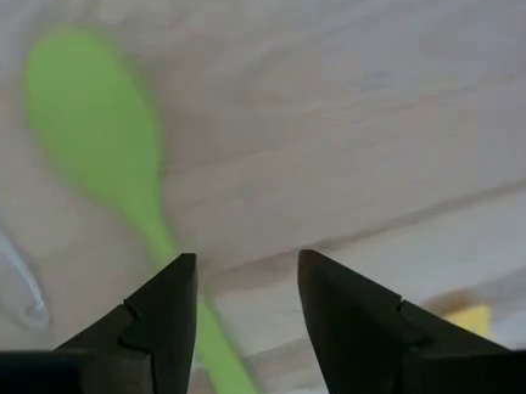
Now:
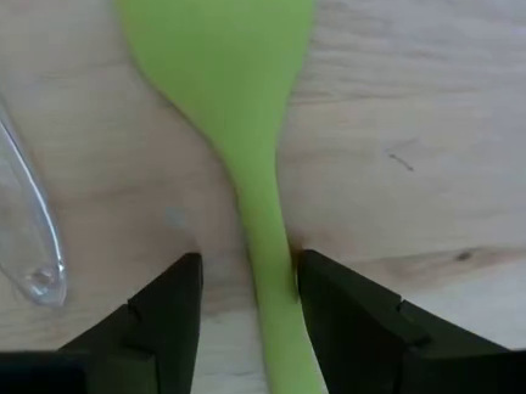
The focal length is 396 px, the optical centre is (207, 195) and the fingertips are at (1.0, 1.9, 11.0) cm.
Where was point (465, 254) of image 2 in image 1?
[318, 245]
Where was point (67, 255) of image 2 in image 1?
[45, 296]
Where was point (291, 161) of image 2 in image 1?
[173, 211]
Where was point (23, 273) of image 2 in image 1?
[18, 311]
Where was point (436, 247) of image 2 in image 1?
[292, 246]
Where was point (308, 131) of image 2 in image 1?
[178, 192]
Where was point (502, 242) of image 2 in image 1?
[338, 234]
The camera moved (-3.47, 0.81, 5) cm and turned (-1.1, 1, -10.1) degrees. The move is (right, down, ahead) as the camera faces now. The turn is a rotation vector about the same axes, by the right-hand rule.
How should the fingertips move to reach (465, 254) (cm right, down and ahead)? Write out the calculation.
Match in image 1: (318, 245)
Lens distortion: small
Corrected for the turn = (318, 245) rotated by (1.1, -1, 10.1) degrees = (301, 255)
Disparity in x = 301 - 465 = -164 px
Pixels from centre = 301 - 207 = 94 px
Depth = (focal length * move right - pixels from centre * move ahead) / disparity = (396 * (-3.47) - 94 * 5) / (-164) = (-1374.12 - 470) / (-164) = -1844.12 / (-164) = 11.2 cm
Right of the camera = (x - centre x) * depth / focal length = (465 - 207) * 11.2 / 396 = 7.3 cm
Down from the camera = (y - centre y) * depth / focal length = (254 - 195) * 11.2 / 396 = 1.7 cm
Offset = (right, down, depth) - fingertips = (7.3, 1.7, 11.2) - (1.0, 1.9, 11.0) = (6.3, -0.2, 0.2) cm
Between the fingers? no
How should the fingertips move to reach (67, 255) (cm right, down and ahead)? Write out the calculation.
Match in image 1: (45, 296)
Lens distortion: small
Corrected for the turn = (45, 296) rotated by (1.1, -1, 10.1) degrees = (23, 258)
Disparity in x = 23 - 67 = -44 px
Pixels from centre = 23 - 207 = -184 px
Depth = (focal length * move right - pixels from centre * move ahead) / disparity = (396 * (-3.47) - (-184) * 5) / (-44) = (-1374.12 - (-920)) / (-44) = -454.12 / (-44) = 10.3 cm
Right of the camera = (x - centre x) * depth / focal length = (67 - 207) * 10.3 / 396 = -3.6 cm
Down from the camera = (y - centre y) * depth / focal length = (255 - 195) * 10.3 / 396 = 1.6 cm
Offset = (right, down, depth) - fingertips = (-3.6, 1.6, 10.3) - (1.0, 1.9, 11.0) = (-4.6, -0.3, -0.7) cm
Between the fingers? maybe
